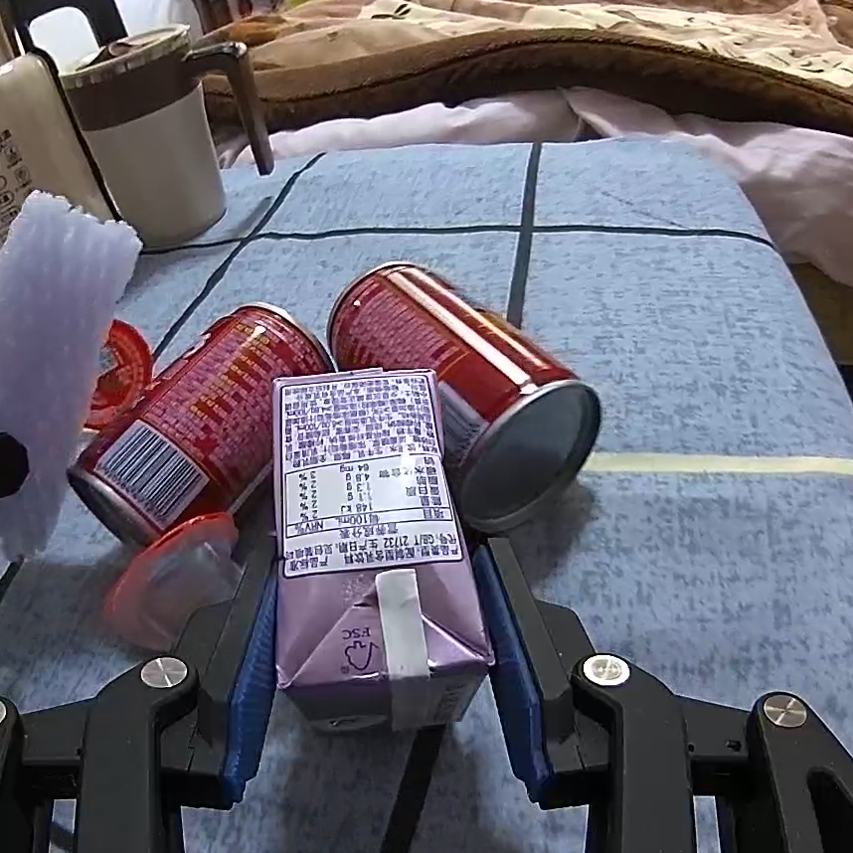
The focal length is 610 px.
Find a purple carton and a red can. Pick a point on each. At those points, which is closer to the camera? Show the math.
Purple carton: pixel (379, 607), depth: about 9.8 cm
Red can: pixel (522, 424), depth: about 15.0 cm
Comparison: 9.8 < 15.0
Closer to the camera: purple carton
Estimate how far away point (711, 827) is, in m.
0.099
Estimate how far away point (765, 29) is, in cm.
97.5
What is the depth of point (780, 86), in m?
0.432
